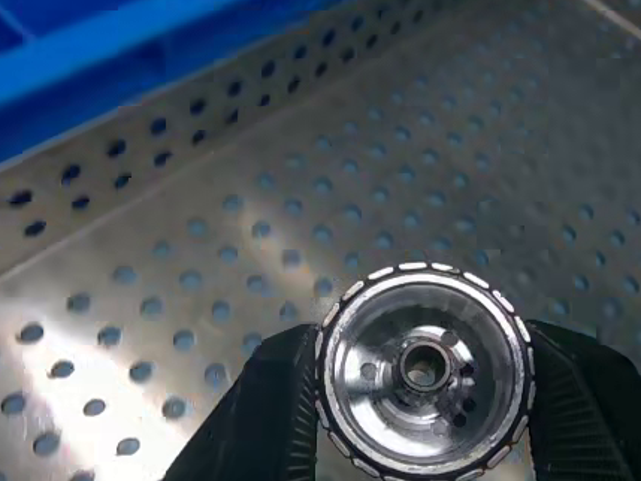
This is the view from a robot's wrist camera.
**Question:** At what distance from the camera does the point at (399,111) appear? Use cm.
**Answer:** 26.4cm or so.

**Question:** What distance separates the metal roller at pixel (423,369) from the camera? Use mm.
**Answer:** Around 95mm.

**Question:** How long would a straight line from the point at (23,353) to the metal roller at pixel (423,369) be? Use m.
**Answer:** Close to 0.138m.

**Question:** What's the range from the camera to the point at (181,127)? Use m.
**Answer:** About 0.211m.

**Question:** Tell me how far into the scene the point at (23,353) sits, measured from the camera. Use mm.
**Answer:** I'd estimate 181mm.

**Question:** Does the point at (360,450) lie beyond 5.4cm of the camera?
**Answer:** Yes

